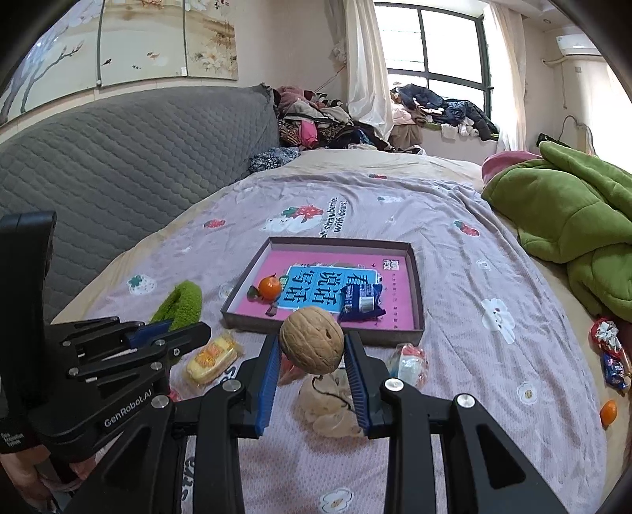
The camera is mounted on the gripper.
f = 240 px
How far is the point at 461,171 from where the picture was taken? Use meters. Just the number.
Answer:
1.044
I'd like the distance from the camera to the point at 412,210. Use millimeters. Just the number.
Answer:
624
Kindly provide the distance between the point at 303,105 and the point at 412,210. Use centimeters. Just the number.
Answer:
159.7
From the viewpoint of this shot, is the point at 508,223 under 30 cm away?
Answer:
No.
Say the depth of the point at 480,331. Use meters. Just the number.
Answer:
0.301
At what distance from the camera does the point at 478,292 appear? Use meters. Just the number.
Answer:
0.364
